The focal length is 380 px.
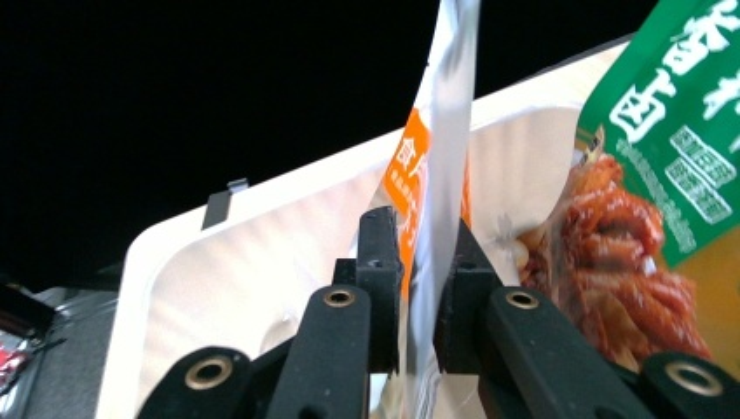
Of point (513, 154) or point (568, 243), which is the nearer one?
point (568, 243)

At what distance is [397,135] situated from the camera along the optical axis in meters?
0.35

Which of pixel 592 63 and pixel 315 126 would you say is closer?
pixel 592 63

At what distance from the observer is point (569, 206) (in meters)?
0.18

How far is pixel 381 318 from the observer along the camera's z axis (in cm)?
7.8

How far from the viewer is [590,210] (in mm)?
168

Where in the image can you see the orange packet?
(409, 187)

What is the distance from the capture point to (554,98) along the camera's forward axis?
1.098 feet

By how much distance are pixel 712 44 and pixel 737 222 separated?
66 mm

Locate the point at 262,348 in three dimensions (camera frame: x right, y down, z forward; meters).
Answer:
(-0.069, 0.090, 0.245)

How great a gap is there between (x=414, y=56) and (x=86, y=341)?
116.7 cm

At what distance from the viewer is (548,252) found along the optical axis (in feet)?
0.67

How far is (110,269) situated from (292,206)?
114.0 cm

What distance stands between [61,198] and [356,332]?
1.01 metres

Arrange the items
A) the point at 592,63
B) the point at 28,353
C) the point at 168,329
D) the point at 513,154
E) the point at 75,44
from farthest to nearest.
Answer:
the point at 28,353 → the point at 75,44 → the point at 592,63 → the point at 513,154 → the point at 168,329

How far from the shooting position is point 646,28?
15.8cm

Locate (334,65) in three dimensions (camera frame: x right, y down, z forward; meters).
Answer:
(-0.074, -0.299, 0.788)

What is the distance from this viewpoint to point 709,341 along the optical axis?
0.335 ft
